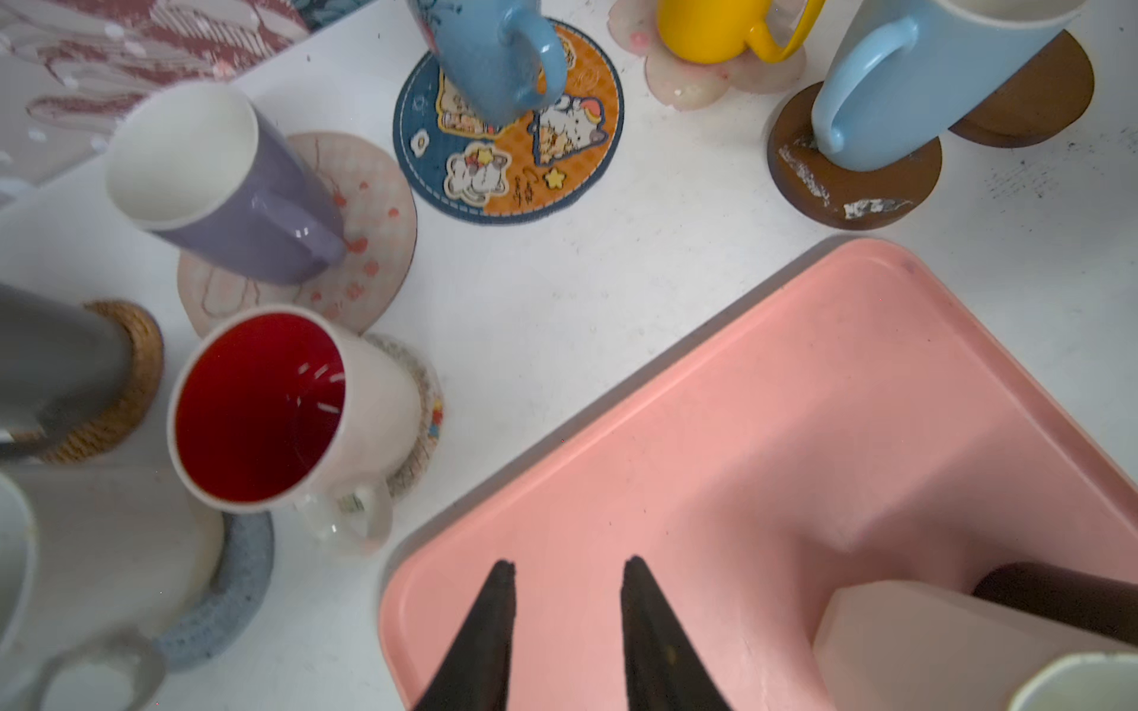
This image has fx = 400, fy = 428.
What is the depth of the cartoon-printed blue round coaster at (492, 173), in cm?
30.5
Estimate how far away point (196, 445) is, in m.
0.18
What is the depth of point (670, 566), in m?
0.23
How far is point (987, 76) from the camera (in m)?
0.19
